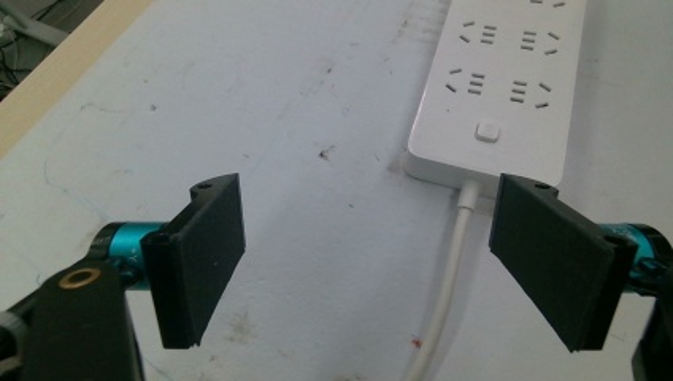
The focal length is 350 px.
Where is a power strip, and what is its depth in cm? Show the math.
Location: (491, 124)
Edges: (427, 83), (572, 103)
Size in the image = √((572 - 427)² + (103 - 83)²) = 146 px
Real size ≈ 8.5 cm
Distance from the camera = focal length × real size / size in the image = 350 × 8.5 / 146 = 20.4 cm
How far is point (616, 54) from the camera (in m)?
0.245
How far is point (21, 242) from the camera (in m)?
0.251
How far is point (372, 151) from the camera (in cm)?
24.0
